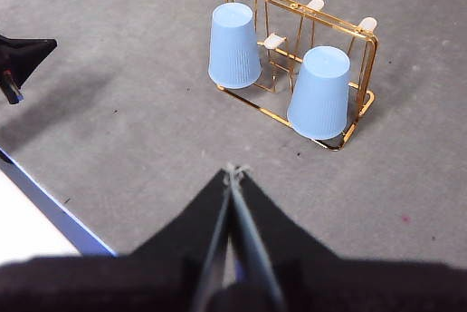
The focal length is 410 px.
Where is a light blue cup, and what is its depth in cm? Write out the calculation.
Pixel: (234, 60)
Opposite edges: (234, 3), (234, 88)
Span in the image = 88 - 3 = 85 px
Physical span ≈ 11.9 cm
Distance from the camera = focal length * physical span / span in the image = 410 * 11.9 / 85 = 57.4 cm
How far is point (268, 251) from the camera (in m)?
0.08
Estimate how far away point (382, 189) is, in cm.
53.7
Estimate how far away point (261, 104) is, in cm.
63.8
